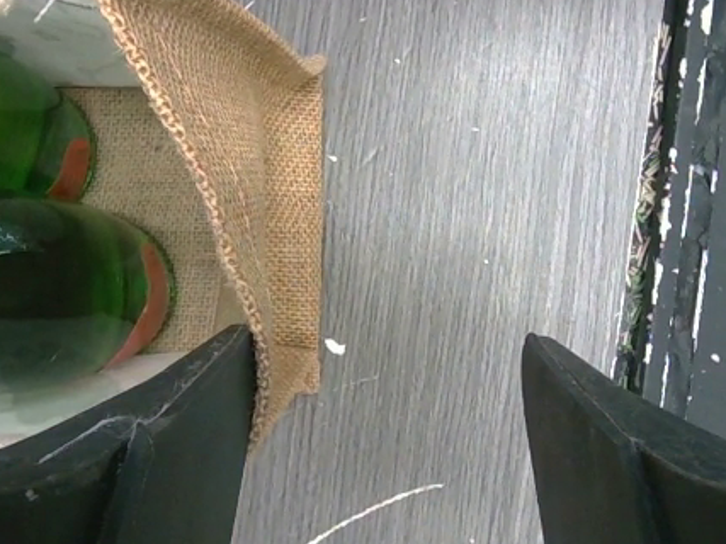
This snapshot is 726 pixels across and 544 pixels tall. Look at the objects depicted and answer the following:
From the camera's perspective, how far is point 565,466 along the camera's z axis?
10.9cm

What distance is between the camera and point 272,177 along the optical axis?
261 millimetres

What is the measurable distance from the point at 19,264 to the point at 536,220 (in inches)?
7.39

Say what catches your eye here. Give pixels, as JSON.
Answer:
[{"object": "burlap wall", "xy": [238, 145]}]

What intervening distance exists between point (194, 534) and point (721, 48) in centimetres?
27.0

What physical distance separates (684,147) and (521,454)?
0.143m

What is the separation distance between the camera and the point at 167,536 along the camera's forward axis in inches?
3.67

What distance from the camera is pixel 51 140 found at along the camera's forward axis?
0.261 metres

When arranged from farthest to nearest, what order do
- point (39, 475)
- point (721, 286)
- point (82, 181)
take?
point (82, 181) → point (721, 286) → point (39, 475)

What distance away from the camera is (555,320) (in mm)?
270

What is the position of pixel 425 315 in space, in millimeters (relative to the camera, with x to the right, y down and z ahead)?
(26, 18, 277)

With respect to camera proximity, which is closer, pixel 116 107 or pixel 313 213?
pixel 313 213

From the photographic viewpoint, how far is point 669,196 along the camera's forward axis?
26.5 centimetres

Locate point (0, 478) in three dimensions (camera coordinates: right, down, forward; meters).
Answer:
(-0.035, 0.020, 0.066)

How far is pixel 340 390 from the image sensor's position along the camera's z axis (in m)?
0.282

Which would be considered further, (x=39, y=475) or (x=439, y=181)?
(x=439, y=181)

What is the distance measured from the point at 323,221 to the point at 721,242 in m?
0.164

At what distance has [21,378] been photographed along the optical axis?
0.691ft
